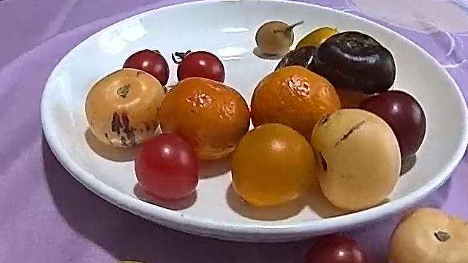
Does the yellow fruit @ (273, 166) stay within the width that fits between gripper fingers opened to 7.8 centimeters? Yes.
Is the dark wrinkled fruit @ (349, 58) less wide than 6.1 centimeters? Yes.
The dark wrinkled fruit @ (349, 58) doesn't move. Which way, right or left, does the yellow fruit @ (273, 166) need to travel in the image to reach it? Right.
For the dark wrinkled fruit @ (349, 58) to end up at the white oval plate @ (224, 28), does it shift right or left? Left.
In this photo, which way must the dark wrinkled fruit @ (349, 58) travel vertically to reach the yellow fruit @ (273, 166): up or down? Down.
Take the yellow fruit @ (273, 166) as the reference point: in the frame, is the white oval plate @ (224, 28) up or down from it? Up.
